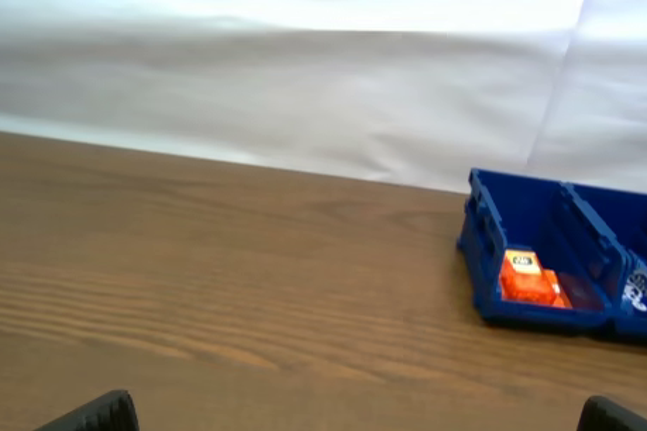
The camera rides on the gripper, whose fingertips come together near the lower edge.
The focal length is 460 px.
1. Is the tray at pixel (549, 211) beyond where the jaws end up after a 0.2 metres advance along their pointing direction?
Yes.
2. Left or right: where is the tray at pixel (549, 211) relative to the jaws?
Right.
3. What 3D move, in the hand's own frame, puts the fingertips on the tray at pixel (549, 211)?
Right 0.182 metres / down 0.096 metres / forward 0.381 metres.
